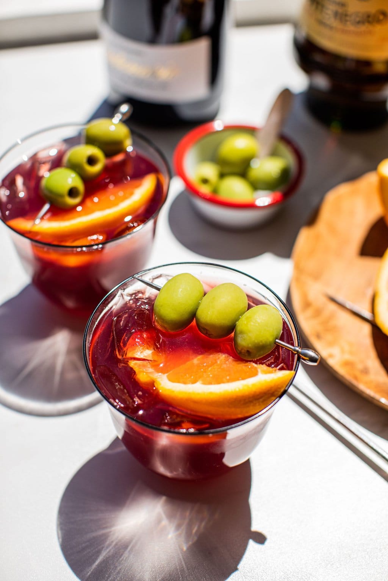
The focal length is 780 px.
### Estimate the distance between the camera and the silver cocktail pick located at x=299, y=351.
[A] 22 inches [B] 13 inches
B

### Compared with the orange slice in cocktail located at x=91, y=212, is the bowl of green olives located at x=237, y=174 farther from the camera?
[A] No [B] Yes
B

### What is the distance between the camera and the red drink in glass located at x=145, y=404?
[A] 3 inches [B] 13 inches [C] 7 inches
B

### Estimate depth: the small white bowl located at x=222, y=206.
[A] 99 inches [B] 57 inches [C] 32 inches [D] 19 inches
D

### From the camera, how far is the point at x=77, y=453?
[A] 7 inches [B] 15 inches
B

